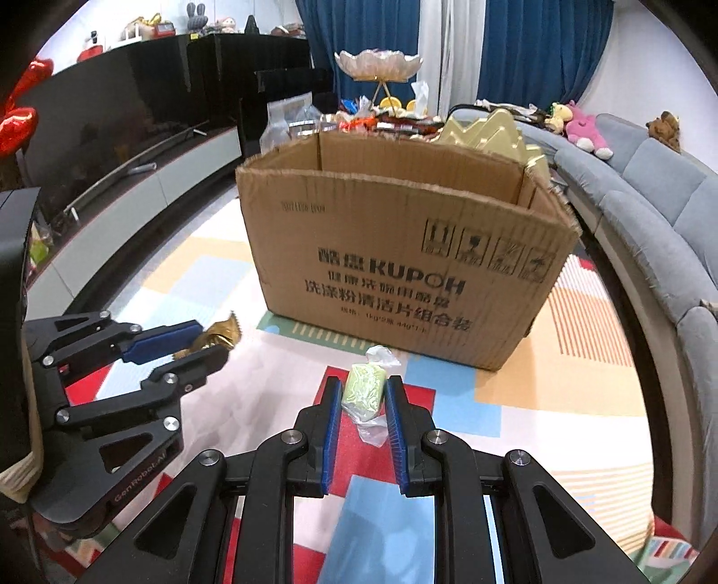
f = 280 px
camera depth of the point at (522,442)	18.2cm
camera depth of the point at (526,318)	16.9cm
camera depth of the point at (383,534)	14.2cm
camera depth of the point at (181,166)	99.7cm
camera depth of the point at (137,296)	29.3cm
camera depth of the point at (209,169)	120.3cm
